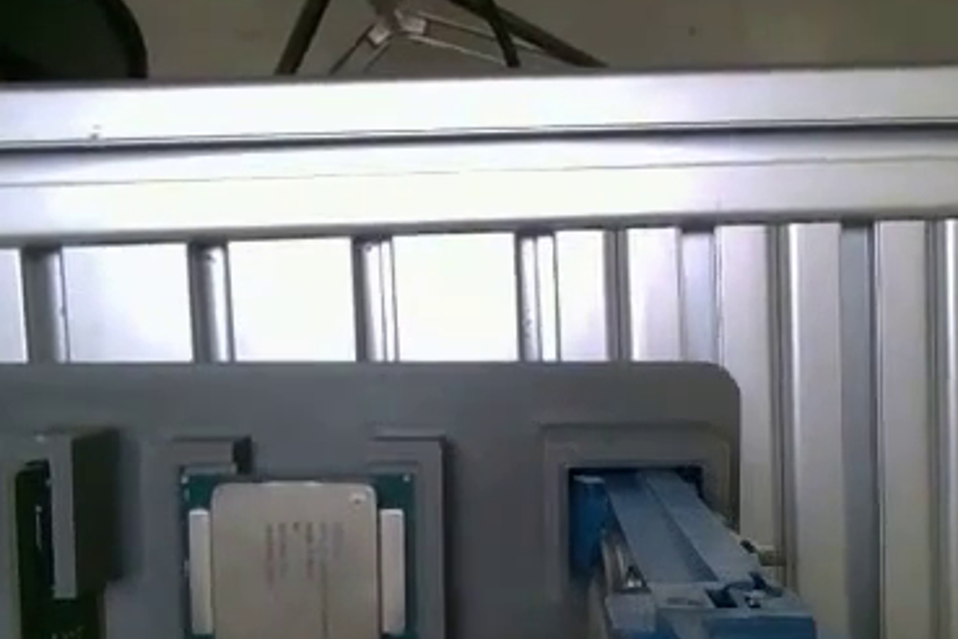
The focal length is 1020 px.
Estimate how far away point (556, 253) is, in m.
0.250
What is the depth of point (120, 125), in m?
0.240
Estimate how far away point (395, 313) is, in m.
0.248
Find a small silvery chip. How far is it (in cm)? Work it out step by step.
Location: (297, 546)
Edge pixels: (214, 572), (377, 572)
Apparent size = 377 - 214 = 163 px
True size ≈ 3.7 cm
Depth = focal length * true size / apparent size = 1020 * 3.7 / 163 = 23.2 cm
